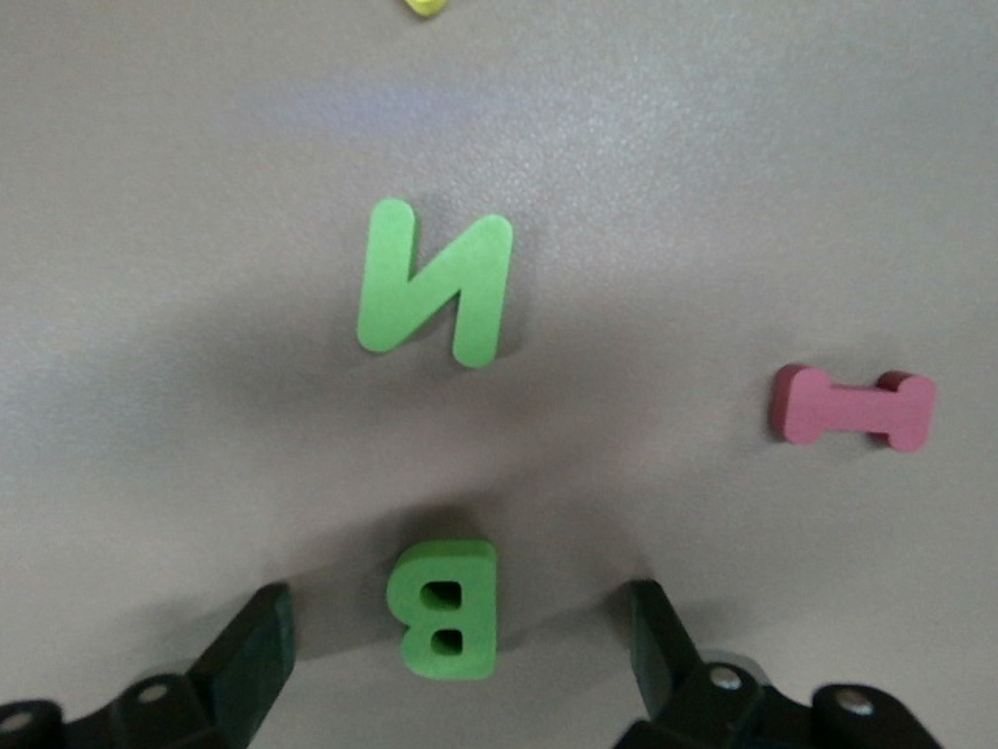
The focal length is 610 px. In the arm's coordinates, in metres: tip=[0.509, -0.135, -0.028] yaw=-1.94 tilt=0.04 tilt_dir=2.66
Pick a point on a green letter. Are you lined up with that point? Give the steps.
Green letter: at (470, 272)
Where the gripper would land: (462, 596)
Offset right in the picture ≈ 0.005 m
Offset up in the picture ≈ 0.087 m
Picture right, in the arm's axes = (cos(yaw), sin(yaw)) = (cos(-1.94), sin(-1.94)) = (-0.361, -0.933)
Picture up, in the arm's axes = (-sin(yaw), cos(yaw)) = (0.933, -0.361)
Move = offset right × picture right + offset up × picture up = 0.005 × (-0.361, -0.933) + 0.087 × (0.933, -0.361) = (0.079, -0.036) m
New position = tip + move = (0.509, -0.135) + (0.079, -0.036) = (0.588, -0.171) m
Distance to move = √(0.079² + (-0.036)²) = 0.087 m
Lined up (within 0.02 m)? 0.087 ≥ 0.02, so no
